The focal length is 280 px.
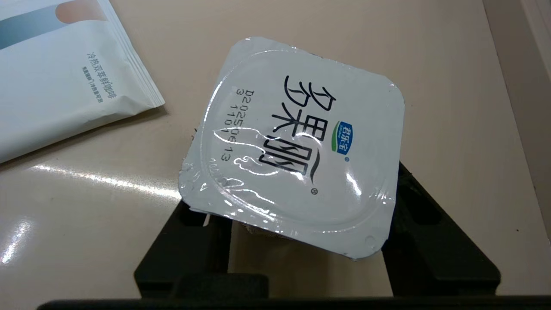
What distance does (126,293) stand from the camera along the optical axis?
0.11 metres

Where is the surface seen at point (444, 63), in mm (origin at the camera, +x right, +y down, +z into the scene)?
(126, -69, 207)

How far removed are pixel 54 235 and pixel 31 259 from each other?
11 mm

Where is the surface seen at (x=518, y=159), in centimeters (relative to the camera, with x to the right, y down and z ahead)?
(15.6, 0.2, 17.9)

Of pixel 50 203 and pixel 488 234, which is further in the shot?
pixel 488 234

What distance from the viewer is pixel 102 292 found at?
108 mm

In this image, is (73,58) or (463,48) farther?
(463,48)

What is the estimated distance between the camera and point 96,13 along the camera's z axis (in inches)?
6.13

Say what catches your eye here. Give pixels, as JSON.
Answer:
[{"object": "cup", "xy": [297, 147]}]

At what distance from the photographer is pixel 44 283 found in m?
0.11

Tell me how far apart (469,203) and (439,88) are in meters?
0.08

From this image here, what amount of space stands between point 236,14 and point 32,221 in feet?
0.52

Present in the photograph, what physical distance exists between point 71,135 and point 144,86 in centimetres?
4.1

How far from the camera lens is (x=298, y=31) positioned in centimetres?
19.2

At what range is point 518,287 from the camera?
0.14 meters

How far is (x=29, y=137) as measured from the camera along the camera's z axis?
0.402 ft

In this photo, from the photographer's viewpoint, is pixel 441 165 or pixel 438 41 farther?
pixel 438 41

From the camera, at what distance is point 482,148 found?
0.582 feet
